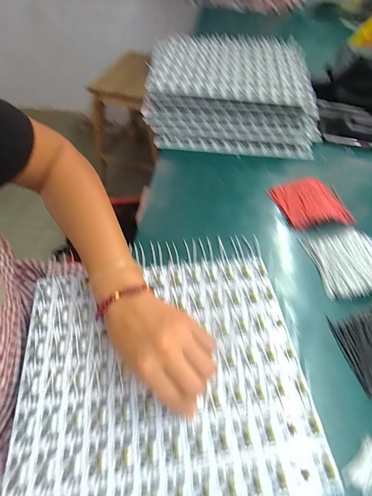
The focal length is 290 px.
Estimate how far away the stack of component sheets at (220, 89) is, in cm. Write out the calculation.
Endpoints: (142, 104), (319, 116)
True size ≈ 36.9 cm
Size in pixels = √((319 - 142)² + (116 - 104)²) = 177 px
Distance = focal length · true size / size in pixels = 290 · 36.9 / 177 = 60.5 cm
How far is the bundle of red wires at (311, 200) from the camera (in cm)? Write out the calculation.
Endpoints: (268, 191), (354, 222)
True size ≈ 14.6 cm
Size in pixels = √((354 - 268)² + (222 - 191)²) = 91 px
Distance = focal length · true size / size in pixels = 290 · 14.6 / 91 = 46.5 cm
